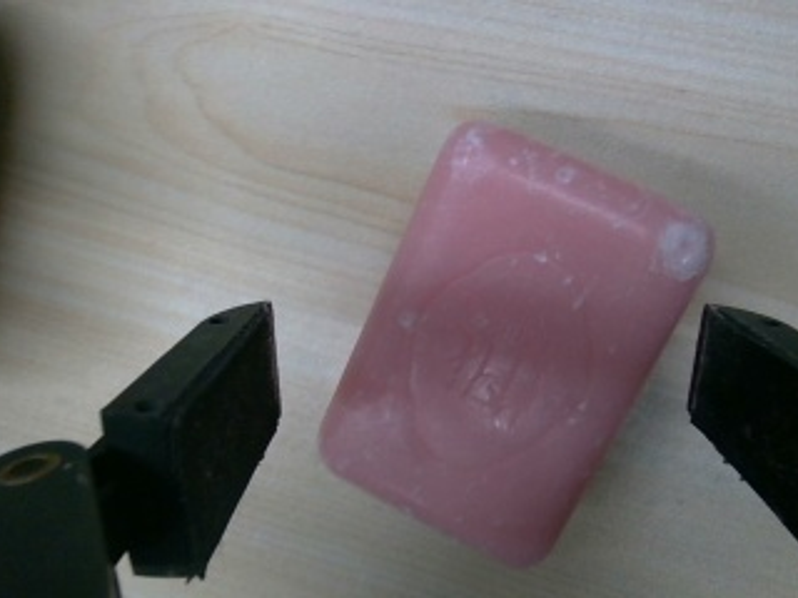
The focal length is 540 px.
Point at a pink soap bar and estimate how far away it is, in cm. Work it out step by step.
Pixel: (547, 267)
Opposite edges: (420, 517), (595, 167)
Span in the image = √((595 − 420)² + (517 − 167)²) = 391 px
True span ≈ 7.6 cm
Depth = focal length × true span ÷ span in the image = 540 × 7.6 ÷ 391 = 10.5 cm
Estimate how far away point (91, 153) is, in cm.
14.2
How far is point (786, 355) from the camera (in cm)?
7.3
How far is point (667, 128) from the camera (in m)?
0.117
